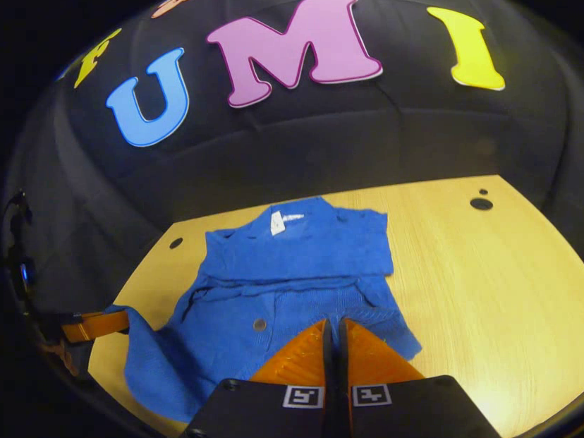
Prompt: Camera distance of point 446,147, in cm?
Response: 44.0 centimeters, roughly.

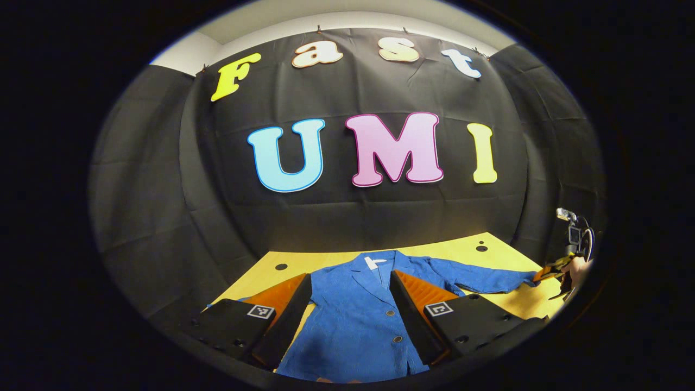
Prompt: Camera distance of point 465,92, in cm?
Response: 43.3 centimeters, roughly.

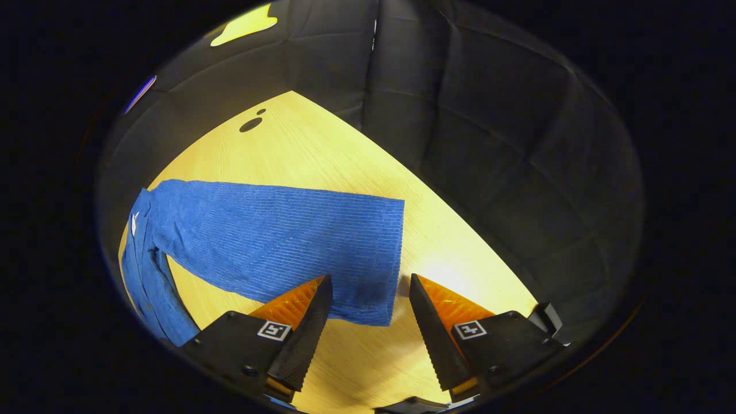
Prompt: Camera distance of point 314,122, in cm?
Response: 24.8 centimeters, roughly.

